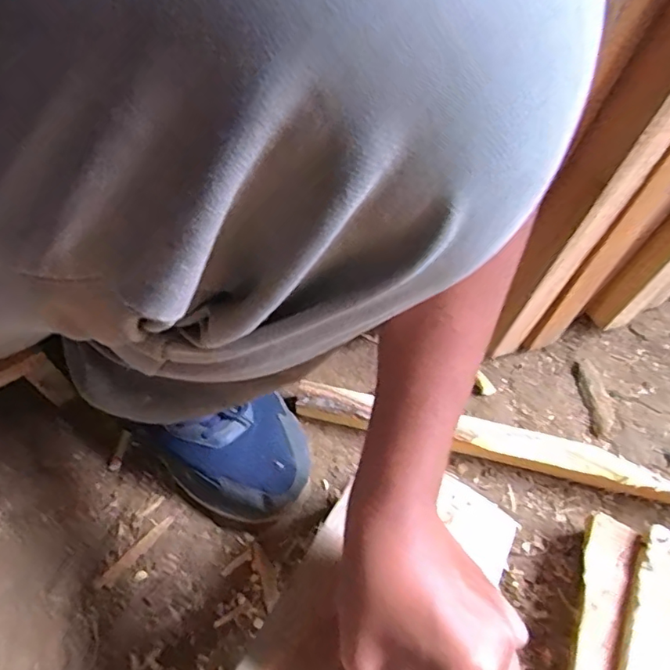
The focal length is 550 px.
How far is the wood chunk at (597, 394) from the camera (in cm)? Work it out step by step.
Edges: (584, 358), (607, 437)
Physical size ≈ 8.3 cm
Size in pixels = √((607 - 584)² + (437 - 358)²) = 82 px
Distance = focal length × physical size / size in pixels = 550 × 8.3 / 82 = 55.7 cm
